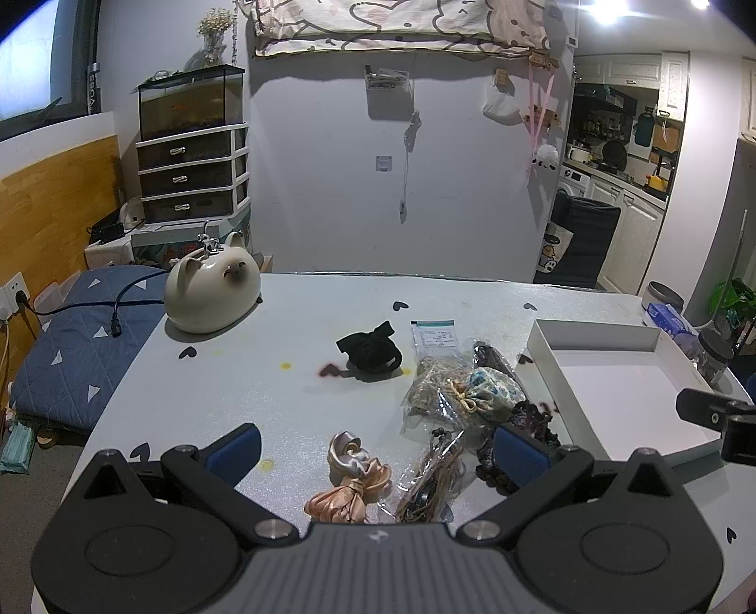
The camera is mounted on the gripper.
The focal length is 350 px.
- Suppose both were swapped for identical balls at the same spots. Which ball would appear larger, the black velvet scrunchie @ [371, 353] or the pink satin scrunchie @ [342, 504]?
= the pink satin scrunchie
- If a fog effect that thickens with distance were added to this image, which of the pink satin scrunchie @ [342, 504] or the black velvet scrunchie @ [371, 353] would look more washed out?
= the black velvet scrunchie
